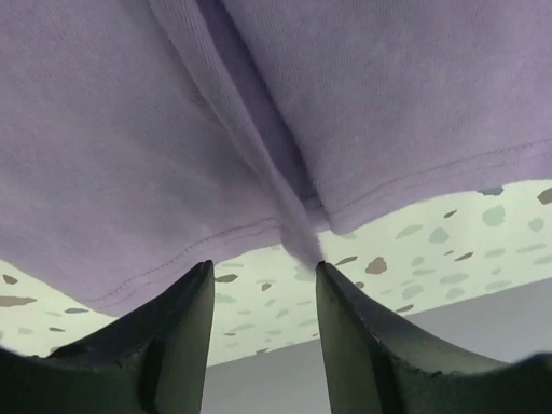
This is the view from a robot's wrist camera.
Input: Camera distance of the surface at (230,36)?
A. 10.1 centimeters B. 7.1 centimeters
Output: A. 10.1 centimeters
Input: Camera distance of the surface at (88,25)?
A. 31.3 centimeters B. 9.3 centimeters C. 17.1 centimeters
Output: B. 9.3 centimeters
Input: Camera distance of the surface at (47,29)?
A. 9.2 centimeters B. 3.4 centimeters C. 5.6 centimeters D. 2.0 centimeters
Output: A. 9.2 centimeters
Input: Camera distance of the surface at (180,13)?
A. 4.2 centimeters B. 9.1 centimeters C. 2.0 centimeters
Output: B. 9.1 centimeters
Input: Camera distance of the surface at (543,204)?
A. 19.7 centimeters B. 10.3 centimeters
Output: A. 19.7 centimeters
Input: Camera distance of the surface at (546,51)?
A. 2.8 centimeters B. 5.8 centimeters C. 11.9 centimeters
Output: C. 11.9 centimeters
